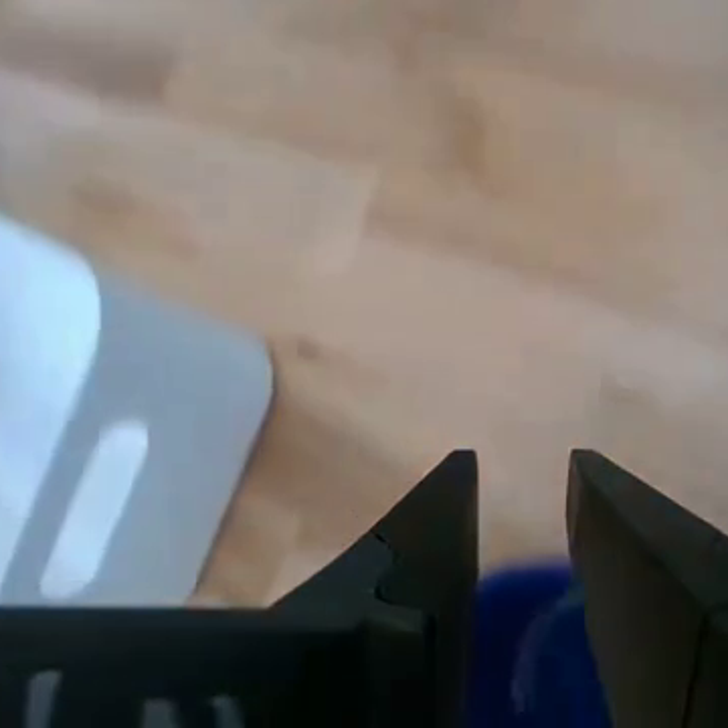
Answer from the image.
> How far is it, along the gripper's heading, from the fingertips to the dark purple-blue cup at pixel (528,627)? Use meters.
0.06 m
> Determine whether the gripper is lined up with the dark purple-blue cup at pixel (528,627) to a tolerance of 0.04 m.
no
